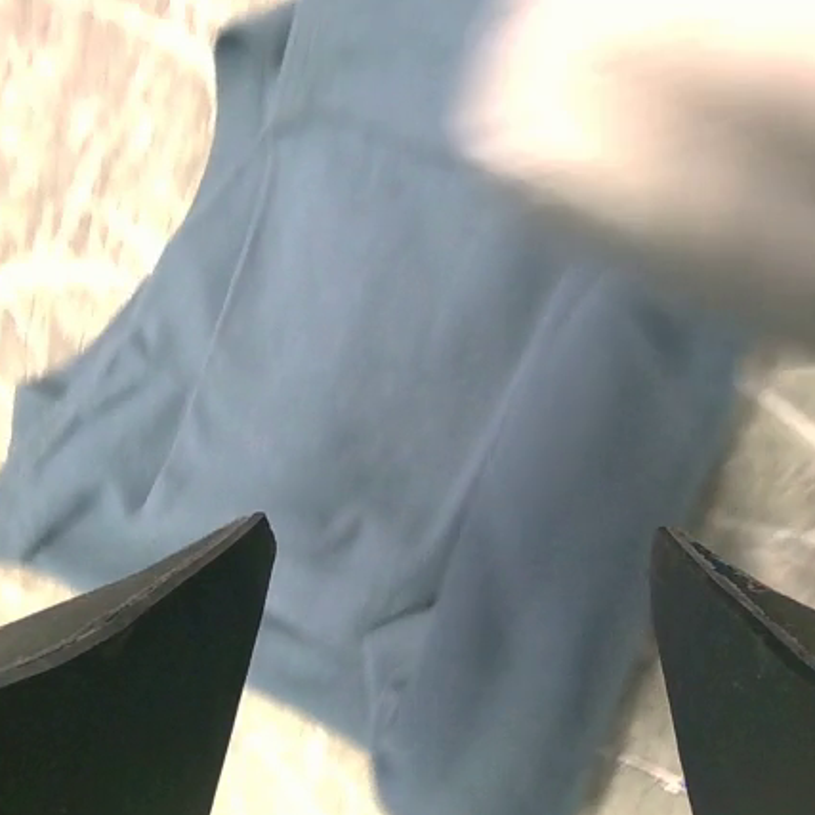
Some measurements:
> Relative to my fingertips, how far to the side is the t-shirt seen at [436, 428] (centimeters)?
Left 1.3 centimeters.
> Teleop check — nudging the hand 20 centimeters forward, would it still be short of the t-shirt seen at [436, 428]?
No.
